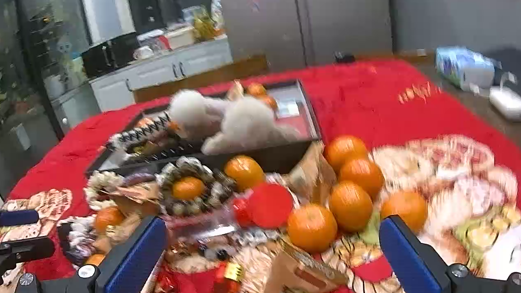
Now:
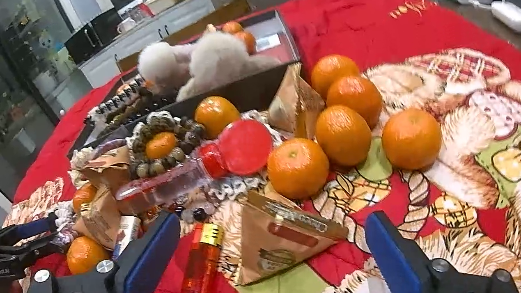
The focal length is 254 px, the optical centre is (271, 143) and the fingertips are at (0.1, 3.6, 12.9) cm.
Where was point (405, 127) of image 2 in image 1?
[400, 204]
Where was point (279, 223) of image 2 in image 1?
[301, 267]
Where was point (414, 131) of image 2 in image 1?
[407, 208]
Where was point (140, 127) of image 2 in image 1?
[171, 168]
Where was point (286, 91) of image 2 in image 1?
[309, 164]
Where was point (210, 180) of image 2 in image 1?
[237, 228]
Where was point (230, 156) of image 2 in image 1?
[258, 211]
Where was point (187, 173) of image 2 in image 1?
[214, 218]
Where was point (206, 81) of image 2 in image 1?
[235, 140]
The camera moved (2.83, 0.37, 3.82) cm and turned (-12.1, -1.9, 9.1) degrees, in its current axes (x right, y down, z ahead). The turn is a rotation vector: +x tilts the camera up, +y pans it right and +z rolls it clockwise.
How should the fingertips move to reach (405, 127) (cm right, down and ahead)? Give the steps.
Same point in image 1: (400, 204)
Lens distortion: too large to triangulate
Estimated depth ≈ 13.3 cm
Right of the camera ≈ 7.8 cm
Down from the camera ≈ -0.9 cm
From the fingertips = (right, down, depth) − fingertips = (7.8, -0.9, 13.3) − (0.1, 3.6, 12.9) = (7.7, -4.5, 0.4) cm
Would closing now pinch that exact spot? no
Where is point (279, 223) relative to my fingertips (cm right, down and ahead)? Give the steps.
Same point in image 1: (301, 267)
Lens distortion: too large to triangulate
Estimated depth ≈ 11.0 cm
Right of the camera = (x − centre x) × depth / focal length = (279 − 271) × 11.0 / 254 = 0.3 cm
Down from the camera = (y − centre y) × depth / focal length = (223 − 143) × 11.0 / 254 = 3.5 cm
From the fingertips = (right, down, depth) − fingertips = (0.3, 3.5, 11.0) − (0.1, 3.6, 12.9) = (0.2, -0.1, -1.9) cm
Would closing now pinch that exact spot? yes
